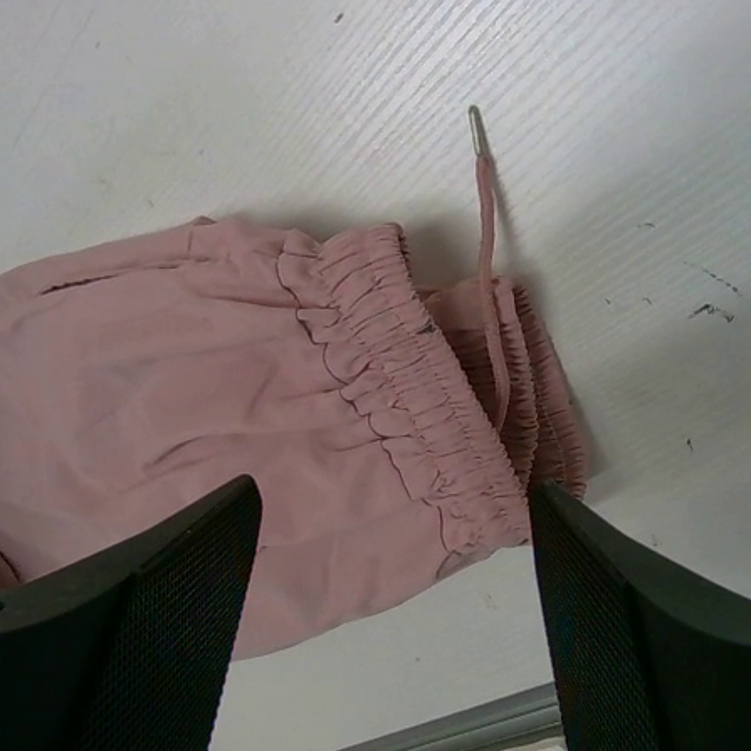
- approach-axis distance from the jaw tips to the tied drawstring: 147 mm
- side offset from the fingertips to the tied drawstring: Right: 30 mm
